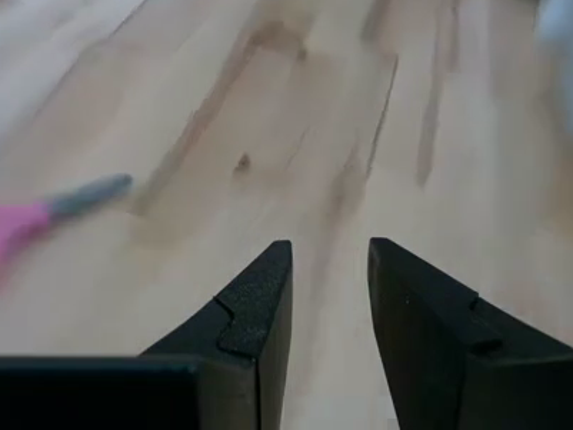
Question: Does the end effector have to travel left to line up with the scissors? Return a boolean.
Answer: true

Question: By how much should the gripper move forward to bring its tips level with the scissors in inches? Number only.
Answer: 4.8

